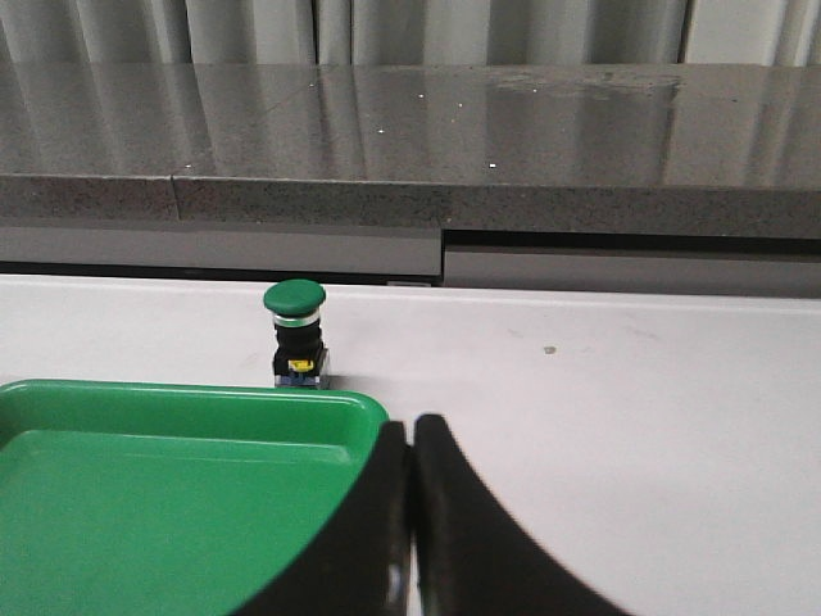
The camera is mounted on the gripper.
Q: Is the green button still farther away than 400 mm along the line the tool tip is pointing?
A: no
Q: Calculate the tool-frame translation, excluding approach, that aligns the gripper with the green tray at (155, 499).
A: 139 mm to the left / 153 mm down
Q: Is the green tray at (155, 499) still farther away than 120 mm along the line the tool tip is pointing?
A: yes
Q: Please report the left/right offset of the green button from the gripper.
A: 75 mm to the left
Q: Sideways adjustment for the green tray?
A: 139 mm to the left
